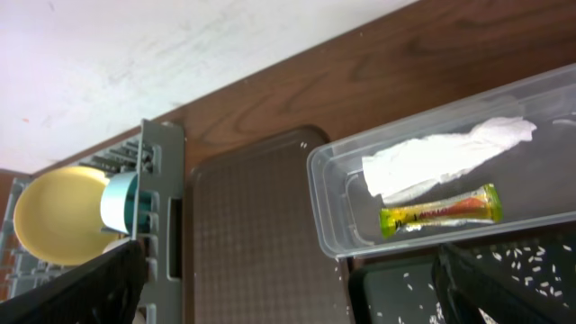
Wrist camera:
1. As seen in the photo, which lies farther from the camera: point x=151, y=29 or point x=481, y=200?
point x=151, y=29
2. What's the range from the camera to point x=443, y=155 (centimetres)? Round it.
35 cm
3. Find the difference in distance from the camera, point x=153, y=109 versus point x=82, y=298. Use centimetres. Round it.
60 cm
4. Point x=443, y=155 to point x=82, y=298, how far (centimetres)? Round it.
38 cm
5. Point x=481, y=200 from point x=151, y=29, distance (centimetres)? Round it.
52 cm
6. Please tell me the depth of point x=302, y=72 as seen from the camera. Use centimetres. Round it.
53 cm
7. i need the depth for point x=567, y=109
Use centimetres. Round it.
33 cm
